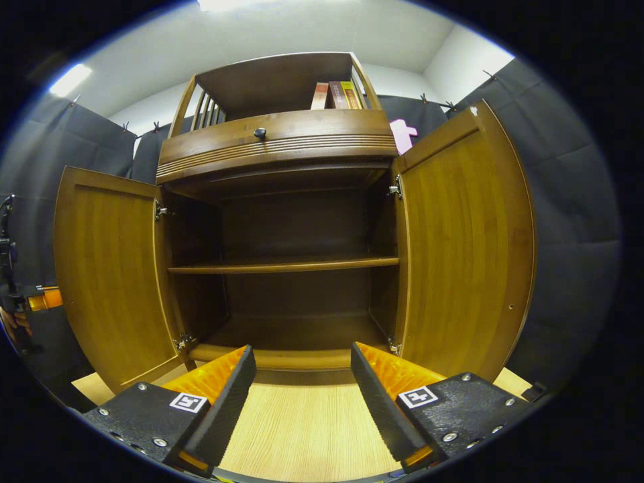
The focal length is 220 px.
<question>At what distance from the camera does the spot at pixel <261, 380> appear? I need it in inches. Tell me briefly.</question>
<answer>In camera coordinates, the spot at pixel <261, 380> has a depth of 19.2 inches.</answer>
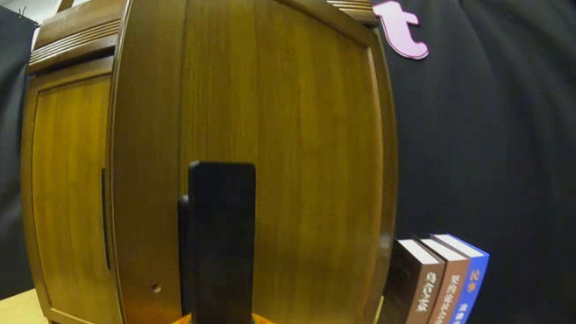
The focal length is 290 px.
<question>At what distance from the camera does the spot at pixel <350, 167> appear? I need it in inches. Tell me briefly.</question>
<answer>In camera coordinates, the spot at pixel <350, 167> has a depth of 10.8 inches.</answer>
